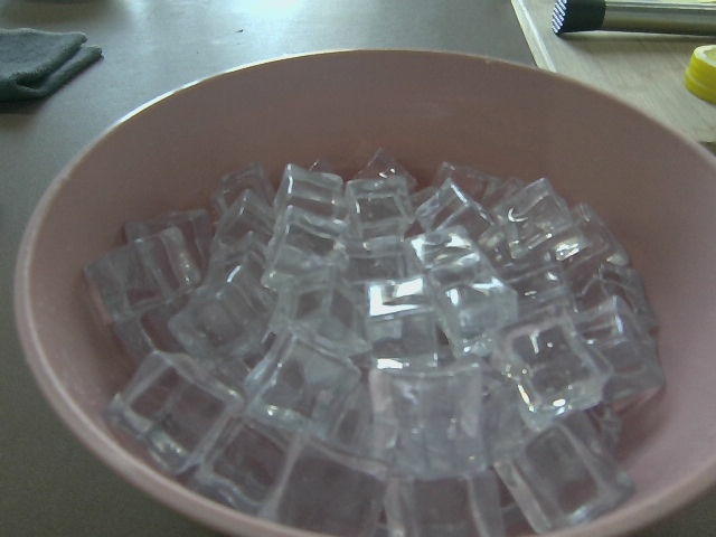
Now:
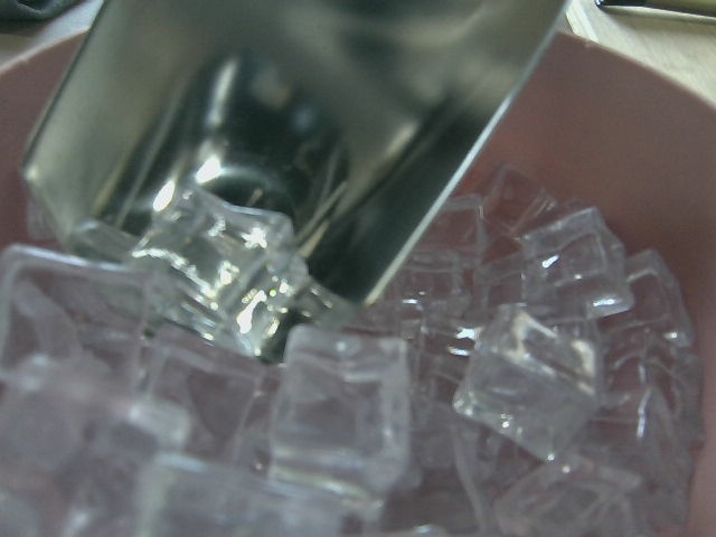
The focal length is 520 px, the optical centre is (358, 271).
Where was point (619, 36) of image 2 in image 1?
[575, 62]
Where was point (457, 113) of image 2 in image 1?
moved
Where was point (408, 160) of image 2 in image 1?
moved
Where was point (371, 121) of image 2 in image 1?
moved
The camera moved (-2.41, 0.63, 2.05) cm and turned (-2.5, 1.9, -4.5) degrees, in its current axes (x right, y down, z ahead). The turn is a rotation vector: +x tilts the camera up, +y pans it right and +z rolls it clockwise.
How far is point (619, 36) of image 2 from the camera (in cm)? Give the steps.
Match in image 1: (575, 62)
Lens distortion: small
With the camera's turn undone = (575, 62) rotated by (2.5, -1.9, 4.5) degrees = (575, 56)
Disparity in x = 575 - 619 = -44 px
Pixels from centre = 575 - 358 = 217 px
Depth = (focal length × move right - pixels from centre × move ahead) / disparity = (520 × (-2.41) - 217 × 2.05) / (-44) = (-1253.2 - 444.85) / (-44) = -1698.05 / (-44) = 38.6 cm
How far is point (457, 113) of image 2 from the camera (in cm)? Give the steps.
Match in image 1: it moved, so can't triangulate
Depth by eye ≈ 11.8 cm
